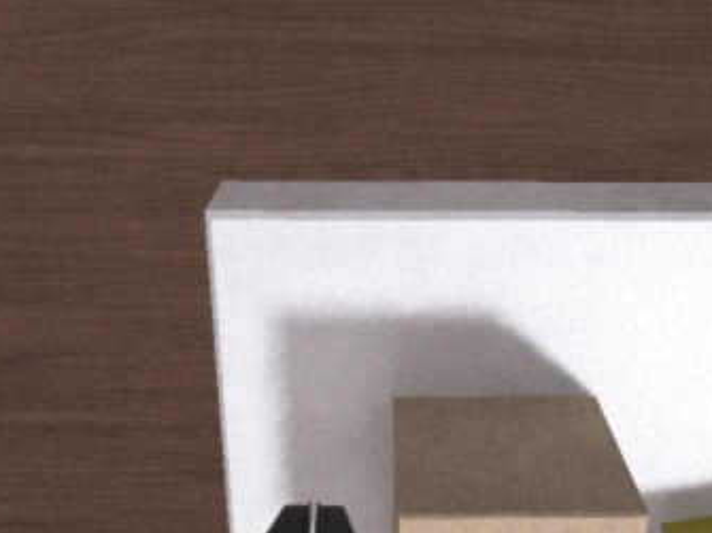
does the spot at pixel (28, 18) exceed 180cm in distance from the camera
no

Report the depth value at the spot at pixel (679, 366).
23.2cm

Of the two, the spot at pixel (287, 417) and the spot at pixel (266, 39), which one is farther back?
the spot at pixel (266, 39)

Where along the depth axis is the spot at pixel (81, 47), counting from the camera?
110.7cm

